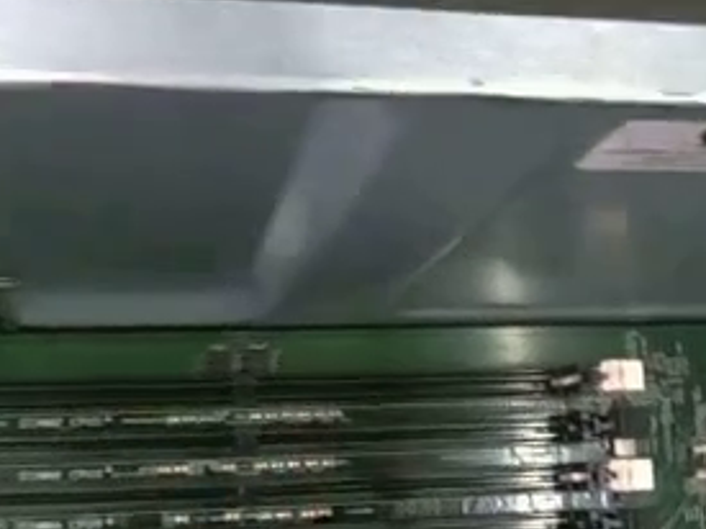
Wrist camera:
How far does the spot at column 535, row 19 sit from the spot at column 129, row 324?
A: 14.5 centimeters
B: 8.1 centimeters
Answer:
A
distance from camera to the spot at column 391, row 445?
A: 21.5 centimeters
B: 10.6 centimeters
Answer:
A
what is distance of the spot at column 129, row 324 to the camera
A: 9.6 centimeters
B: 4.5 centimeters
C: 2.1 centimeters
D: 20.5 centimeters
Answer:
D
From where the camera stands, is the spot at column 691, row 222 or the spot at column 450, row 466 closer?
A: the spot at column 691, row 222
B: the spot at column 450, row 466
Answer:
A
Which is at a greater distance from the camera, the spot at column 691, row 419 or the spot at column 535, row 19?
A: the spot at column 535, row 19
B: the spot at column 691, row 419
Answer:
B
